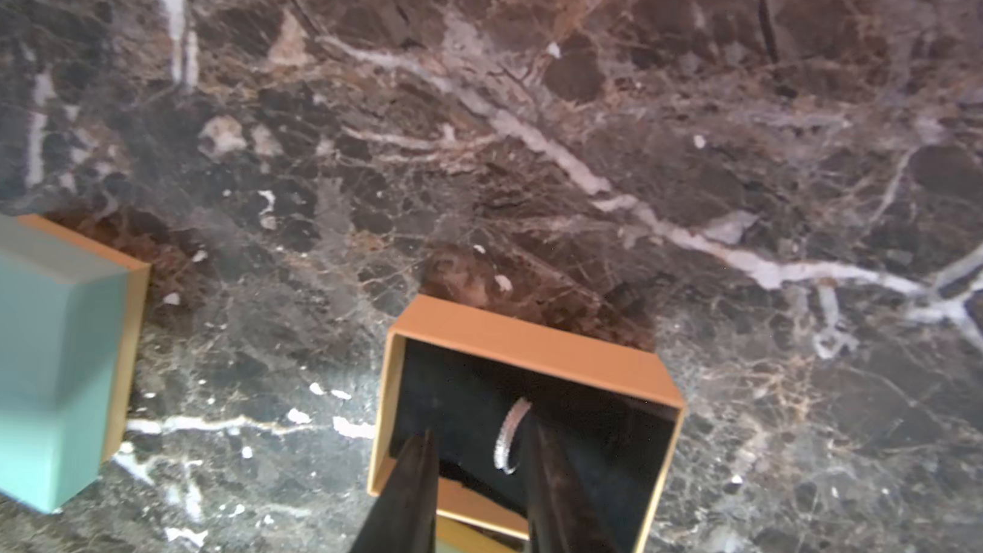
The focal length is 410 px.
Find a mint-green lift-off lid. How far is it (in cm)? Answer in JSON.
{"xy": [20, 298], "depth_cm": 11.9}
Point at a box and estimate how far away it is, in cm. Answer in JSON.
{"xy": [468, 358], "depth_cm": 11.3}
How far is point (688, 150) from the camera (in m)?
0.114
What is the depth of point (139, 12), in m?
0.129
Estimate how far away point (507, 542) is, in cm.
14.2
